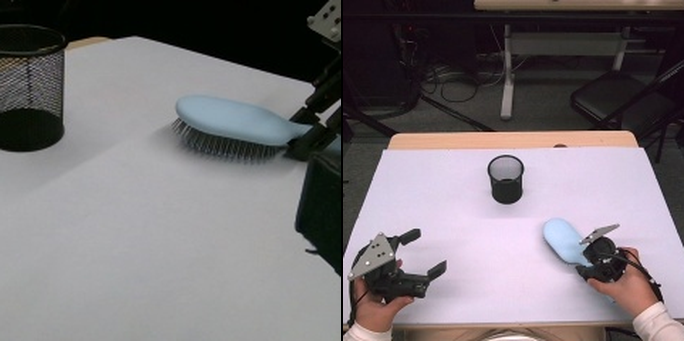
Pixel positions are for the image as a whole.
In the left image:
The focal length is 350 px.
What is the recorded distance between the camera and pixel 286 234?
0.292m

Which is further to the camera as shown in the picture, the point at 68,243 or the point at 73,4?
the point at 73,4

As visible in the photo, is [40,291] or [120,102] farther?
[120,102]

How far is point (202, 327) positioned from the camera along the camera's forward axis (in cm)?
21.1

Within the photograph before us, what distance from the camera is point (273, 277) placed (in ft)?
0.834

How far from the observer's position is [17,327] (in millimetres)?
185

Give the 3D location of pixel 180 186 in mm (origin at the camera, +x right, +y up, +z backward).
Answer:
(7, -14, -320)

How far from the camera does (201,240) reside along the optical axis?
26.9cm

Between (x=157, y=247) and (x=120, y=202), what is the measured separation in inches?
2.13

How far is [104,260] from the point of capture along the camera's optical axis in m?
0.235

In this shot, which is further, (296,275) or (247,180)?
(247,180)

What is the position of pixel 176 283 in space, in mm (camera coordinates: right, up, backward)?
(3, -73, -233)

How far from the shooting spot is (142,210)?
0.284 metres

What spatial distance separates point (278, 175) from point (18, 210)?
245 millimetres

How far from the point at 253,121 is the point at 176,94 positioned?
16.3 cm

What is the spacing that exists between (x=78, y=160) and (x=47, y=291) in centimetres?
14.6

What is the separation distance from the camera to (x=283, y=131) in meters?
0.364

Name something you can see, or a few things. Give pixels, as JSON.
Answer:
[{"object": "black mesh cup", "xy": [17, 85]}]
